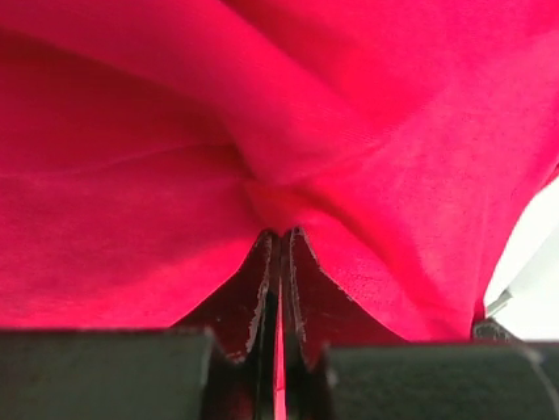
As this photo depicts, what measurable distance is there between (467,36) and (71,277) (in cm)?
11.9

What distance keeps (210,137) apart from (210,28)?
0.028 meters

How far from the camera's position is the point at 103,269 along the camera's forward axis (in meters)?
0.121

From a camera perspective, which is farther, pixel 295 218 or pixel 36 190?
pixel 295 218

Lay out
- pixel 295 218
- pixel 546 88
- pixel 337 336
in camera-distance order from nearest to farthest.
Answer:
1. pixel 337 336
2. pixel 295 218
3. pixel 546 88

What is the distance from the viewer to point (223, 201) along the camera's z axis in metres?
0.132

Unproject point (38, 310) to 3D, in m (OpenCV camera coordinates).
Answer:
(-0.054, 0.022, 0.116)

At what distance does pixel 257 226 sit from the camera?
145mm

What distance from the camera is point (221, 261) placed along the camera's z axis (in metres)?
0.143

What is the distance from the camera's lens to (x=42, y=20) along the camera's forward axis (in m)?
0.080

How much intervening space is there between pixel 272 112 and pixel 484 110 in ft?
0.326

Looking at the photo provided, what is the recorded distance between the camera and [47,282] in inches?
4.45

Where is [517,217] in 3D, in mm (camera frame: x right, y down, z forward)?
(118, 3, 253)

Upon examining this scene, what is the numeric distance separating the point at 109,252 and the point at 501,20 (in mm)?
124

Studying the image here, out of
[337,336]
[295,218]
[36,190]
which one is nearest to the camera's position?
[337,336]

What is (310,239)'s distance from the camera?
154mm

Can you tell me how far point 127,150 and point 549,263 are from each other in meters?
0.599

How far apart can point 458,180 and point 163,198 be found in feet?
0.390

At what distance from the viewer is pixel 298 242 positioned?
132 millimetres

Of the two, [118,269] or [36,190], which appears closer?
[36,190]

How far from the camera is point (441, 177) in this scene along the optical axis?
183mm

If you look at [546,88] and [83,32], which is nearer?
[83,32]

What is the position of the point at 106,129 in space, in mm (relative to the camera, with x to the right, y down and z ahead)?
(-33, -15, 97)
